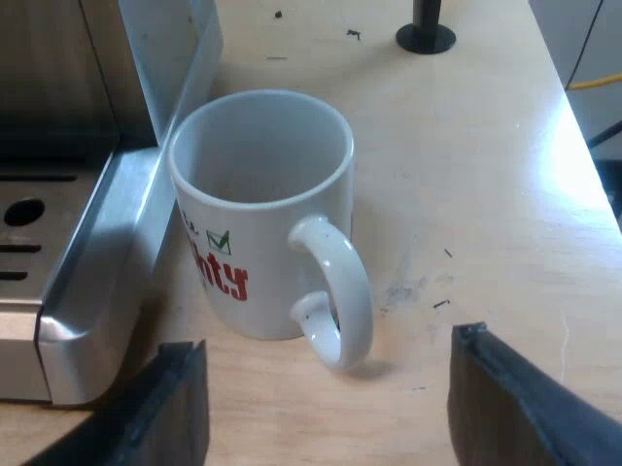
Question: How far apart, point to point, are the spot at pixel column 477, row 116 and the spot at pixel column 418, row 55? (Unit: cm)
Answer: 9.0

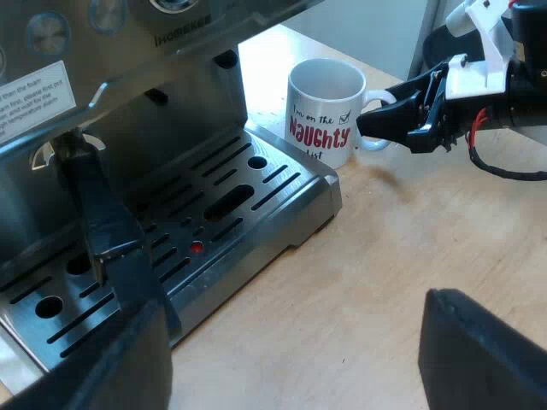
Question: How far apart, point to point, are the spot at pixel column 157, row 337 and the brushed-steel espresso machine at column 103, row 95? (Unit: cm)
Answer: 17.7

